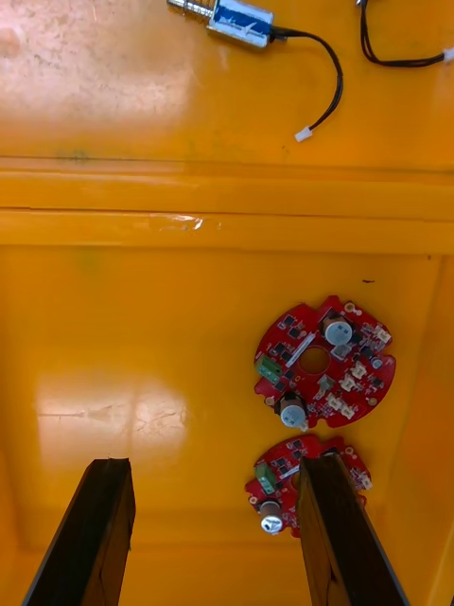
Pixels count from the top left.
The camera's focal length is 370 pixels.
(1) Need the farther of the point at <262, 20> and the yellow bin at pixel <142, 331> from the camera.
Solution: The yellow bin at pixel <142, 331>
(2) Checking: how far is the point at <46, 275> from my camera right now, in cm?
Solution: ~23.1 centimetres
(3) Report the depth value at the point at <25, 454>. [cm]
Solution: ~27.7 centimetres
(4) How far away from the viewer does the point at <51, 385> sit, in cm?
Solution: ~25.8 centimetres
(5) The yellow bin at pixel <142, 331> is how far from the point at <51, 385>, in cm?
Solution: ~7.8 centimetres
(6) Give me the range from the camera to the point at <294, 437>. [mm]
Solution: ~277 millimetres
